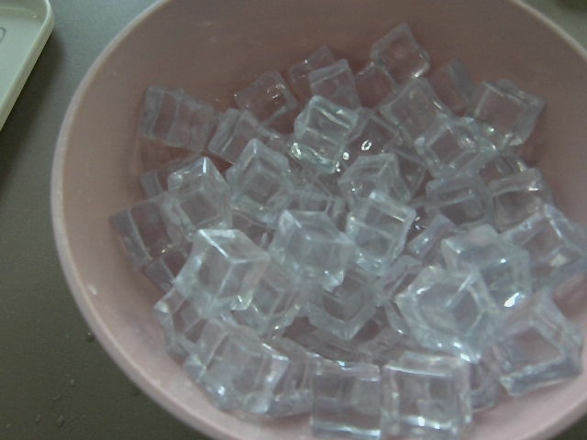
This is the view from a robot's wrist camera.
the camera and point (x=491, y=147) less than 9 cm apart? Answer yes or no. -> No
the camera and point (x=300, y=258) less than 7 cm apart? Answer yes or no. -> No
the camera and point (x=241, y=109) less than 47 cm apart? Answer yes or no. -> Yes
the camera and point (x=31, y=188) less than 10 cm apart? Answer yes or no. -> No
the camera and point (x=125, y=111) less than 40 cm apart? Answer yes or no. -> Yes
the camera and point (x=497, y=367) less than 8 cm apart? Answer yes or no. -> No
